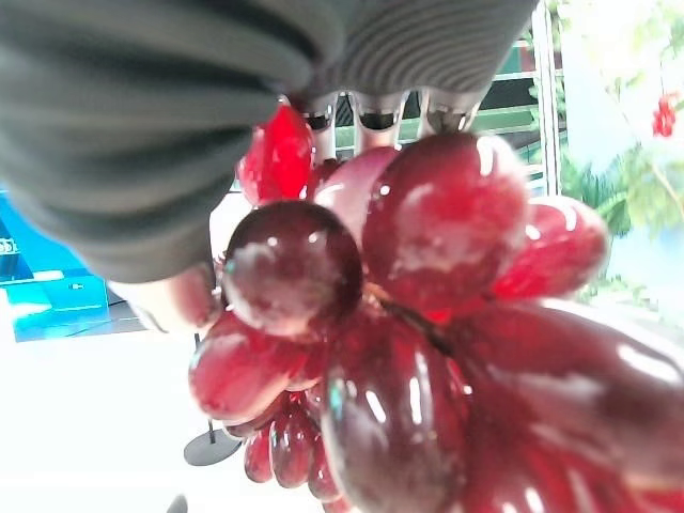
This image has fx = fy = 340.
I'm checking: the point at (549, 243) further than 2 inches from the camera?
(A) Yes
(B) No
A

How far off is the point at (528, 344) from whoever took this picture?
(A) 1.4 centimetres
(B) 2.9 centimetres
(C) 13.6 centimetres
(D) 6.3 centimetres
D

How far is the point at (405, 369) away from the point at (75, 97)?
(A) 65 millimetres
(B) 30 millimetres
A

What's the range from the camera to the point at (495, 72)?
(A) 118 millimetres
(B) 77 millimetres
B

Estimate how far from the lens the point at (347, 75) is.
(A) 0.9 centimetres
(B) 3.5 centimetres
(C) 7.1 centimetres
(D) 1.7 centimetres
C

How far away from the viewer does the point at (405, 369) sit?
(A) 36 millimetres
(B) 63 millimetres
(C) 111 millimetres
B

